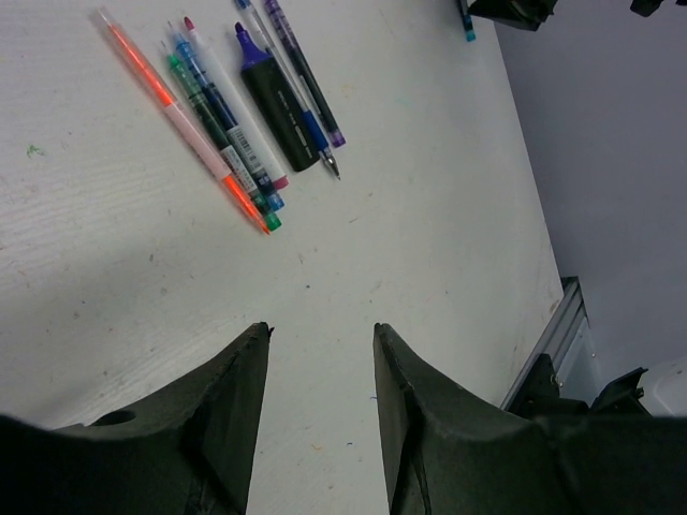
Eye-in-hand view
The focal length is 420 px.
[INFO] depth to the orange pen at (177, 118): 9.1 inches
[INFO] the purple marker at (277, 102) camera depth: 10.7 inches
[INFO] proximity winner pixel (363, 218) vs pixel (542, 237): pixel (363, 218)
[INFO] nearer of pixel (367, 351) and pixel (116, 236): pixel (116, 236)
